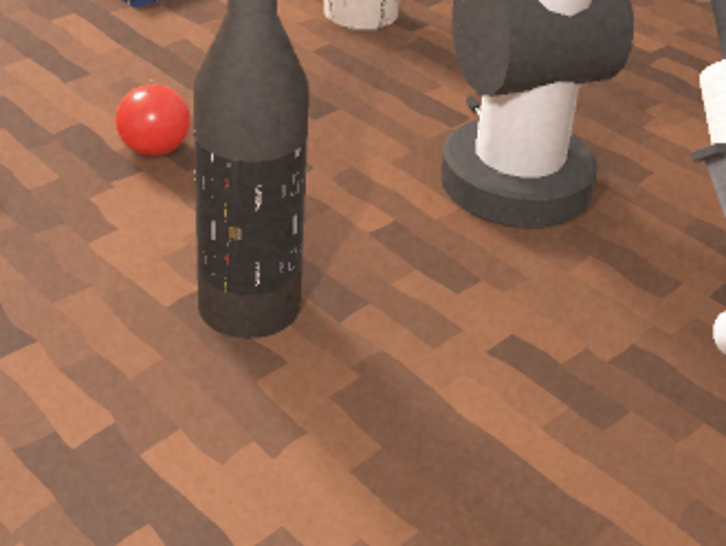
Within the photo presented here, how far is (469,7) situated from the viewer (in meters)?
0.875

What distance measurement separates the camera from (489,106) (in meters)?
0.914

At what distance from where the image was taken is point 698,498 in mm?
718

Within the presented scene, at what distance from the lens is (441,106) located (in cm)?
108.5

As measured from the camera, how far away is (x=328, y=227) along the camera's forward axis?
36.09 inches

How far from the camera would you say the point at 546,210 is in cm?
91.9

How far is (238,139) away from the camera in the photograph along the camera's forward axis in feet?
2.307

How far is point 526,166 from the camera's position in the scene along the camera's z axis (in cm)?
92.3

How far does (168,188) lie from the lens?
3.108 ft
